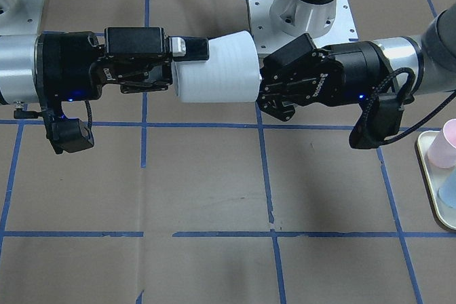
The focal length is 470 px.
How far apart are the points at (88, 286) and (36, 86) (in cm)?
41.4
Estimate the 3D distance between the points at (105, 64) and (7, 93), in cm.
11.1
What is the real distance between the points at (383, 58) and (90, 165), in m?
0.565
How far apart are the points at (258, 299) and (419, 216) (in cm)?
35.9
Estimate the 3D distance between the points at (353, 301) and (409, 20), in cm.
72.9
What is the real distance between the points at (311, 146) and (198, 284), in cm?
37.1
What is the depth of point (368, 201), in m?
0.904
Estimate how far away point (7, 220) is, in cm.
85.6
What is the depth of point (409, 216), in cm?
89.7
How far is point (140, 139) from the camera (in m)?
0.952
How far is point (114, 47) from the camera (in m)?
0.460
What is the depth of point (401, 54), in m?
0.557
